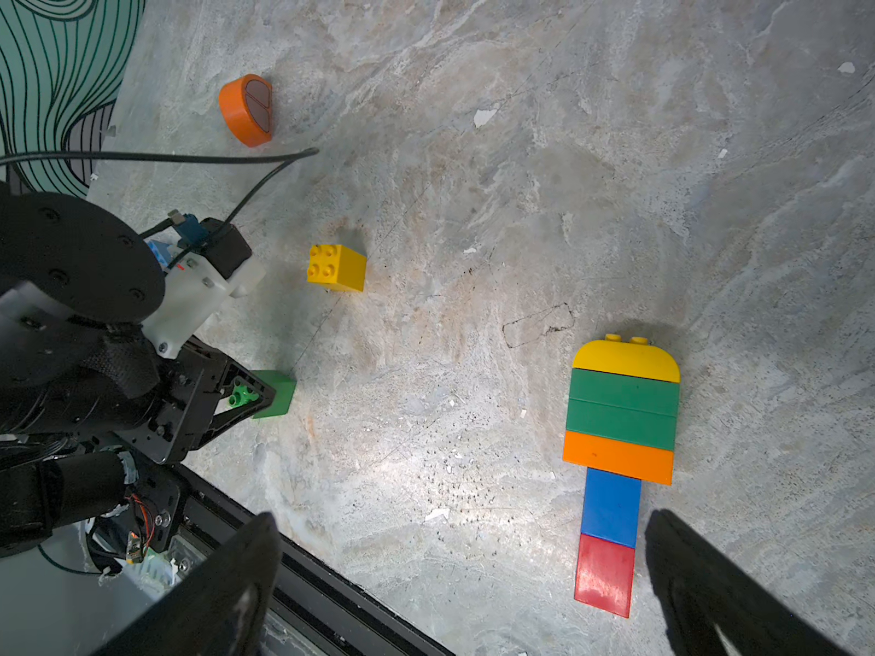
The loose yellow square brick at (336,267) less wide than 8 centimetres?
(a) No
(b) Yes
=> b
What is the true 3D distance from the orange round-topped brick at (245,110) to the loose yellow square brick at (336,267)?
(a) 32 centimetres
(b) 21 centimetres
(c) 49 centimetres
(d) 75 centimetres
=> b
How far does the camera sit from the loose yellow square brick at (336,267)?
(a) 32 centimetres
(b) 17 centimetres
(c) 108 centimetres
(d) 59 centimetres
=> a
